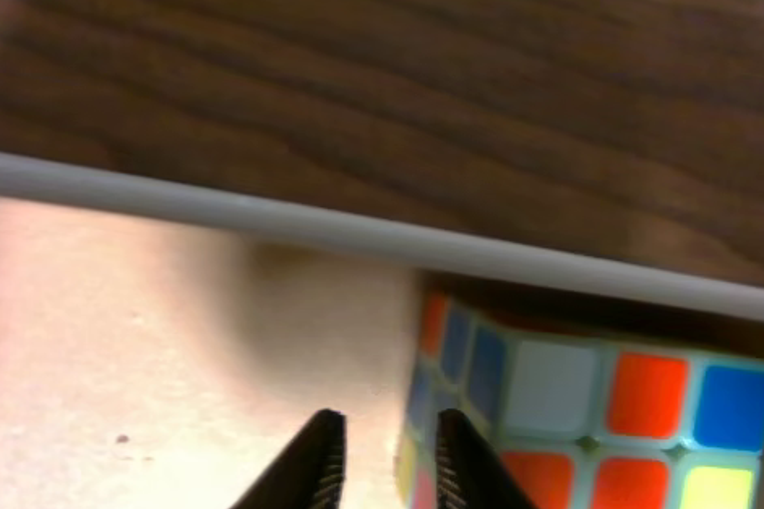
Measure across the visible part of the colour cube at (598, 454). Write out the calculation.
True size ≈ 7.5 cm
Endpoints: (406, 416), (754, 486)
Size in pixels = √((754 − 406)² + (486 − 416)²) = 355 px
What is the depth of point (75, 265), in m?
0.12
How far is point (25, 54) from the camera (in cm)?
12.7
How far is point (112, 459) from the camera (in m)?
0.13
